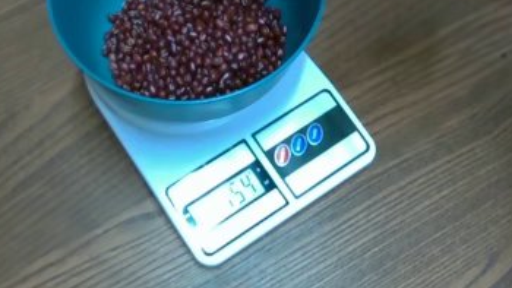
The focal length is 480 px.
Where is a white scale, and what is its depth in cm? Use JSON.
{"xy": [234, 170], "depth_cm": 33.3}
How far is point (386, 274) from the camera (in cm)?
32.9
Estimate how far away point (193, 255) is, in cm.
33.4
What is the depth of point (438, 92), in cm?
37.1
